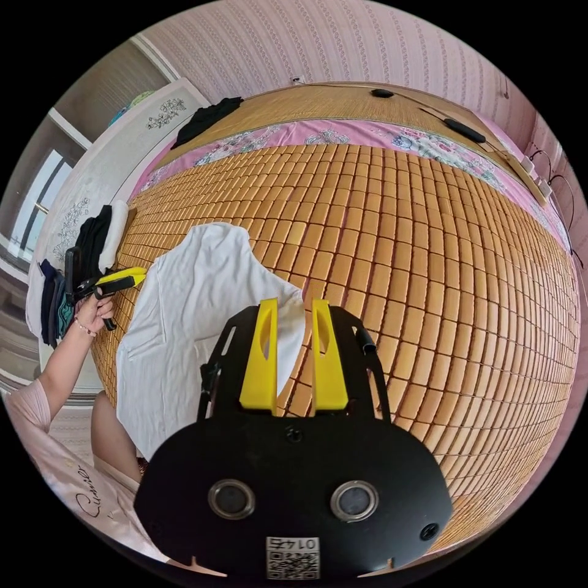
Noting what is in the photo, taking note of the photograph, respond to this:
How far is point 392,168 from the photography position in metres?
0.225

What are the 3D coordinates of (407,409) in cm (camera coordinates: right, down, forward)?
(12.3, 11.8, 14.4)

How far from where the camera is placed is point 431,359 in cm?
15.0

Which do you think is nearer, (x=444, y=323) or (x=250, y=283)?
(x=444, y=323)

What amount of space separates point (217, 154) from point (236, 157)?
0.152 meters

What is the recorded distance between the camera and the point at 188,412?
0.212 meters

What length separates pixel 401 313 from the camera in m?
0.173

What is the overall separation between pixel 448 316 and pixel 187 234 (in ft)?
1.491

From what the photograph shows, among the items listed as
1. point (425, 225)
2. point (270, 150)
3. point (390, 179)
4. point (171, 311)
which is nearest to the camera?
point (425, 225)

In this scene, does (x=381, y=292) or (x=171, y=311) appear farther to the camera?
(x=171, y=311)

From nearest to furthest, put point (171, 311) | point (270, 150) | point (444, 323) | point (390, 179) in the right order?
point (444, 323) → point (390, 179) → point (171, 311) → point (270, 150)

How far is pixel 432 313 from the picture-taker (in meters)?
0.162

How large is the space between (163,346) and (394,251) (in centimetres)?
40.2

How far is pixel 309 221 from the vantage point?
23.7 centimetres

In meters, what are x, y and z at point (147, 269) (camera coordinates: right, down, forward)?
(-0.376, -0.081, 0.337)

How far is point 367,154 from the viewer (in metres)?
0.247

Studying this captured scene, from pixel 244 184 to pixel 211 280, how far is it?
218mm

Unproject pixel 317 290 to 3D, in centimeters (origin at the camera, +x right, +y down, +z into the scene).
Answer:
(2.6, -1.4, 20.7)

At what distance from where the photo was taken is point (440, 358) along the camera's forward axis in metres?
0.146

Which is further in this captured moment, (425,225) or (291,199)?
(291,199)

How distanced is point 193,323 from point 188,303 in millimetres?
38

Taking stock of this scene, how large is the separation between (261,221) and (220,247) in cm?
7.8

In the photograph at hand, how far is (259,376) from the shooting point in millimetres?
68
